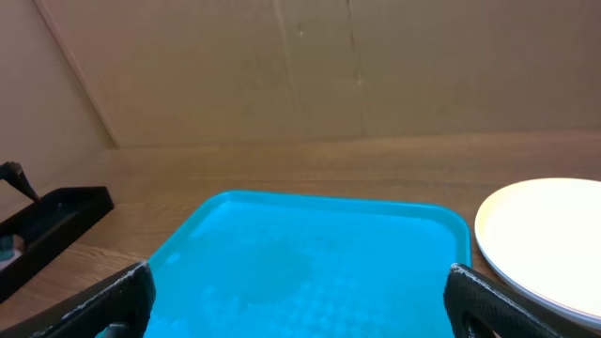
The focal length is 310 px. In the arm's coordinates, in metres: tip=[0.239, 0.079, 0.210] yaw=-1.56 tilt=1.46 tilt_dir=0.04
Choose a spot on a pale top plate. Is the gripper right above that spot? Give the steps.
Pale top plate: pixel (550, 238)
Spot straight below the gripper: below the image
Offset right in the image ≈ 0.230 m
Offset up in the image ≈ 0.180 m
Image right, in the arm's axes = (cos(yaw), sin(yaw)) = (cos(-1.56), sin(-1.56)) = (0.011, -1.000)
Image up, in the arm's axes = (-sin(yaw), cos(yaw)) = (1.000, 0.011)
Move = offset right × image right + offset up × image up = 0.230 × (0.011, -1.000) + 0.180 × (1.000, 0.011) = (0.183, -0.228) m
Goal = tip + move = (0.239, 0.079) + (0.183, -0.228) = (0.422, -0.149) m
Distance to move = √(0.183² + (-0.228)²) = 0.292 m
Lined up (within 0.02 m)? 0.292 ≥ 0.02, so no
